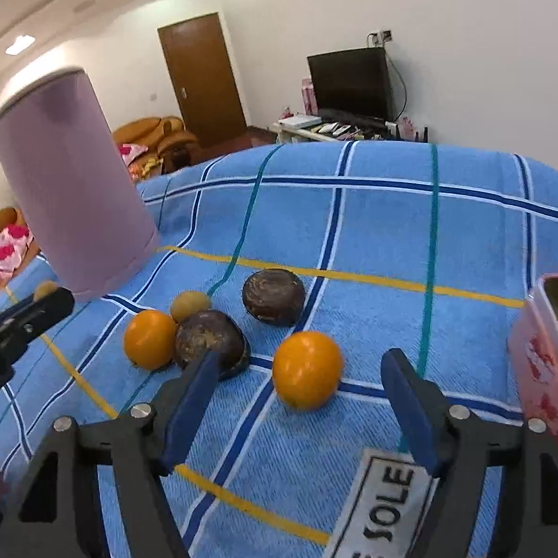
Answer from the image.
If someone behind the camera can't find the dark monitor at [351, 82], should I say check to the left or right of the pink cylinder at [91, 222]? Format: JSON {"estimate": "right"}
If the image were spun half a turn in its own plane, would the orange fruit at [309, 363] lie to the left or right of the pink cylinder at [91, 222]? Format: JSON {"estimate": "left"}
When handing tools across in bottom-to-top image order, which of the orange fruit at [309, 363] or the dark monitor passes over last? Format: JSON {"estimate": "the dark monitor"}
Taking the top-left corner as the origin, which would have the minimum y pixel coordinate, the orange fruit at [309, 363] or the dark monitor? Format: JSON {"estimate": "the dark monitor"}
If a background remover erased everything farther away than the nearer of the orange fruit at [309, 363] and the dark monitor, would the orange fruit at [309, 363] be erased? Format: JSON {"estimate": "no"}
